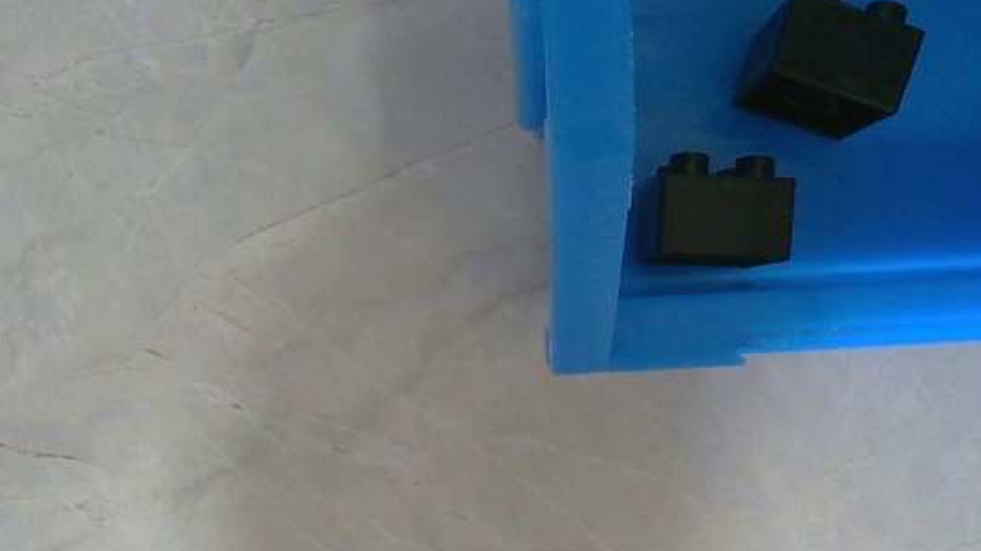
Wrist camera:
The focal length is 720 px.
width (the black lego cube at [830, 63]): 3.7 centimetres
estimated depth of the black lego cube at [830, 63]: 16.4 centimetres
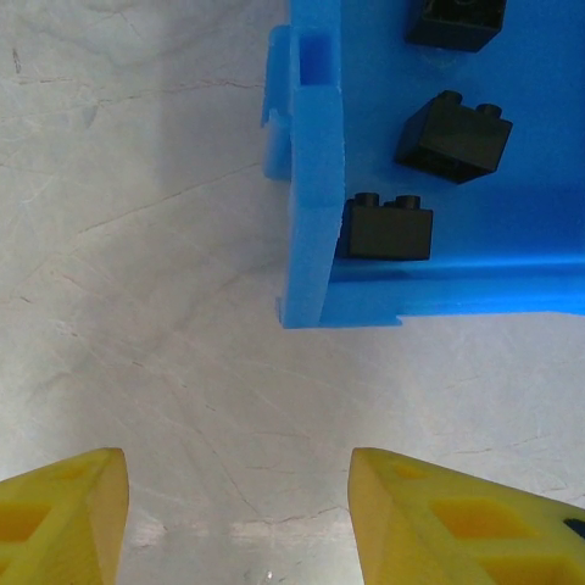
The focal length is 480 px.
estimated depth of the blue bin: 21.0 centimetres
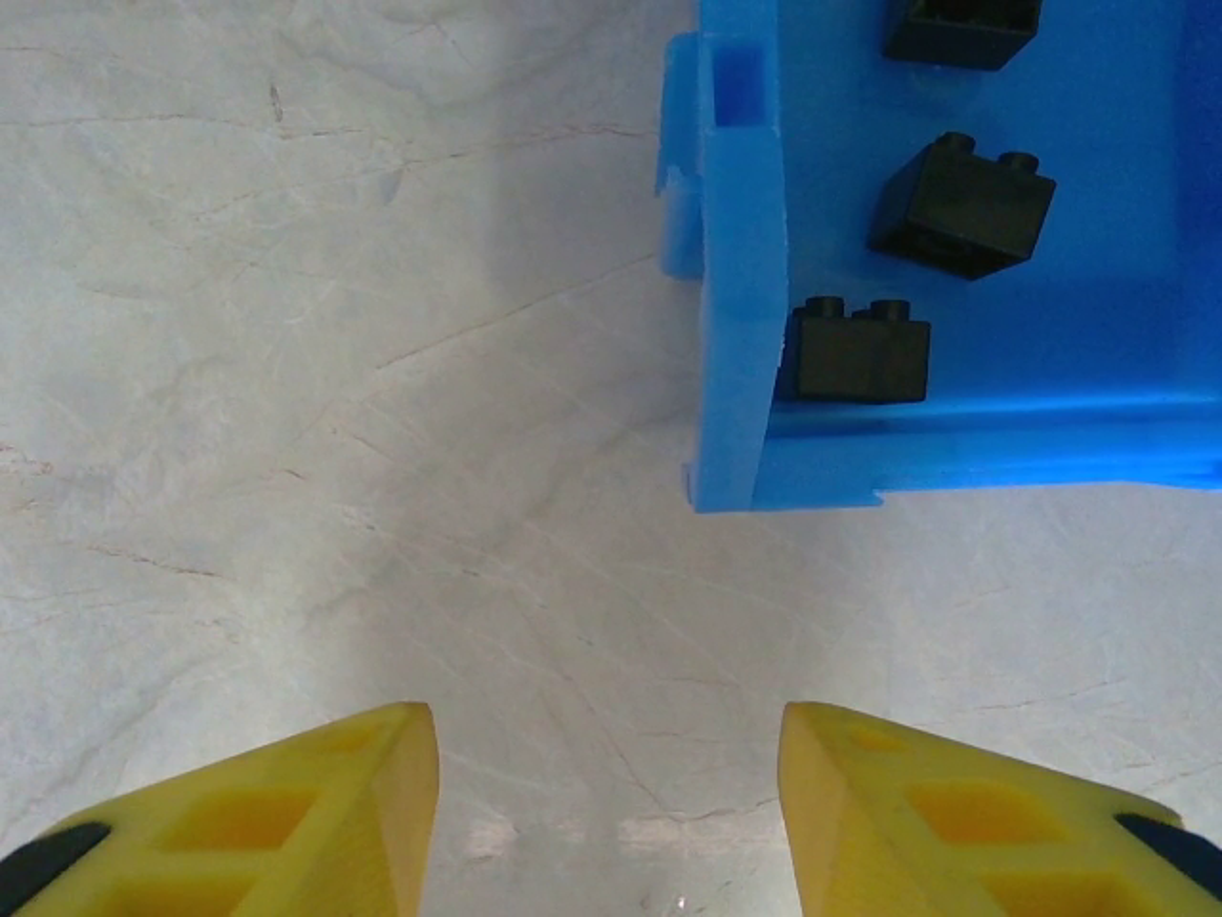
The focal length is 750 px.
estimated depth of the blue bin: 20.6 centimetres
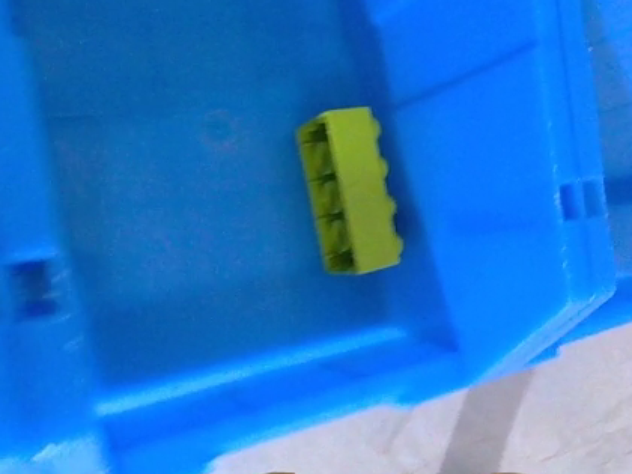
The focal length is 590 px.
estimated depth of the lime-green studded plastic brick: 22.8 centimetres
